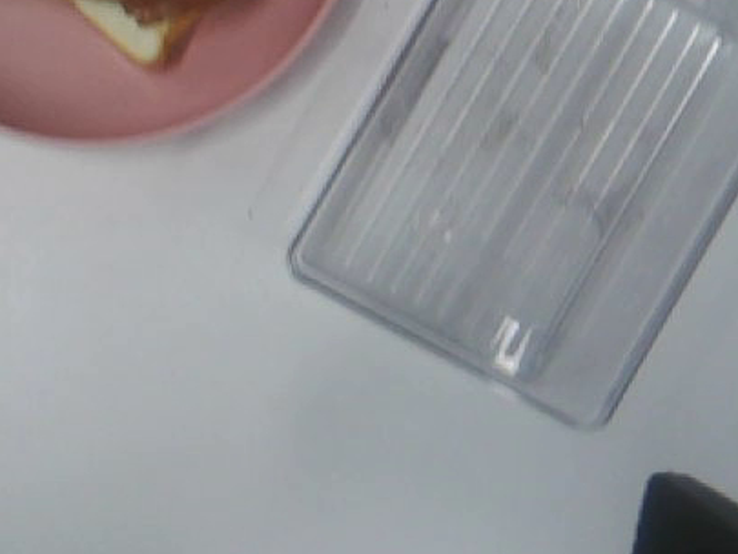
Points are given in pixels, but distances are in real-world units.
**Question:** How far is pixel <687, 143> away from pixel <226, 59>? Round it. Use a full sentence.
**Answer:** Measured in 3D, the distance from pixel <687, 143> to pixel <226, 59> is 19 centimetres.

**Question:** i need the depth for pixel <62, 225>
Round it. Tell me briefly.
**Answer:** In camera coordinates, pixel <62, 225> has a depth of 35 centimetres.

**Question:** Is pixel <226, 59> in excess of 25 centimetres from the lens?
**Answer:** Yes

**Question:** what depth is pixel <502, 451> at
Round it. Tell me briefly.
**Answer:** The distance between the lens and pixel <502, 451> is 38 centimetres.

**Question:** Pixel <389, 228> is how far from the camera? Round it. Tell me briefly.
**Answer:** Pixel <389, 228> is at a depth of 38 centimetres.

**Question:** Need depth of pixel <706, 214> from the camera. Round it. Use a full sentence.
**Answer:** From the viewpoint of this photo, pixel <706, 214> is 40 centimetres away.

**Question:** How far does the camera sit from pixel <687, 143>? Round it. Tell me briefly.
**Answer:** The range from the camera to pixel <687, 143> is 40 centimetres.

